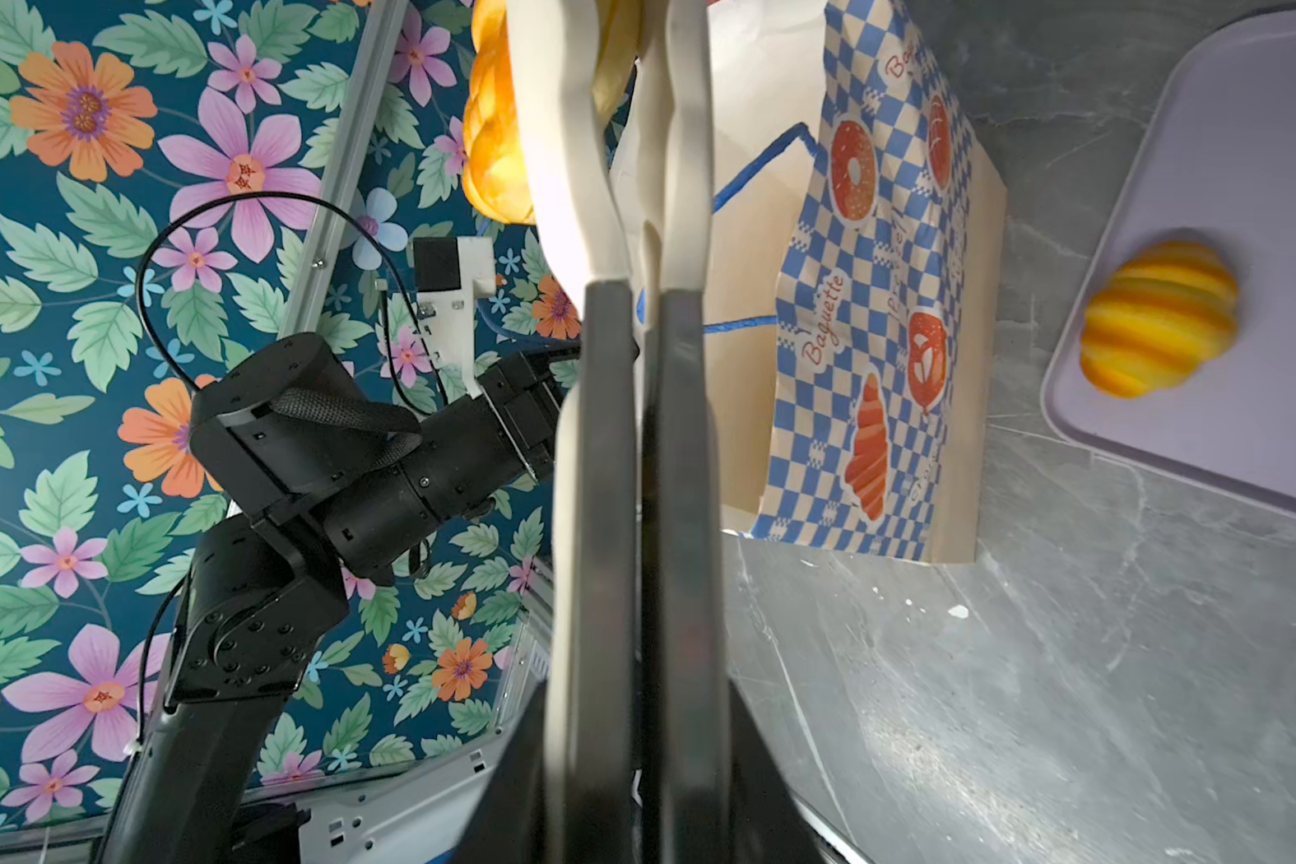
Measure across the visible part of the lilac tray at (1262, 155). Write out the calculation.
Physical size ≈ 27.8 cm
Edges: (1213, 34), (1213, 488)
Apparent size = 488 - 34 = 454 px
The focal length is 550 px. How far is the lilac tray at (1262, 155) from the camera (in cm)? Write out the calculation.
Distance from the camera = focal length · physical size / apparent size = 550 · 27.8 / 454 = 33.7 cm
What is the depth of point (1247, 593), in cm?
30.8
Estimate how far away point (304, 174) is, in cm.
59.0
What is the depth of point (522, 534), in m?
0.833
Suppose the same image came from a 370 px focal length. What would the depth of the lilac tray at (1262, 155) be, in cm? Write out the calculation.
Distance from the camera = focal length · physical size / apparent size = 370 · 27.8 / 454 = 22.7 cm
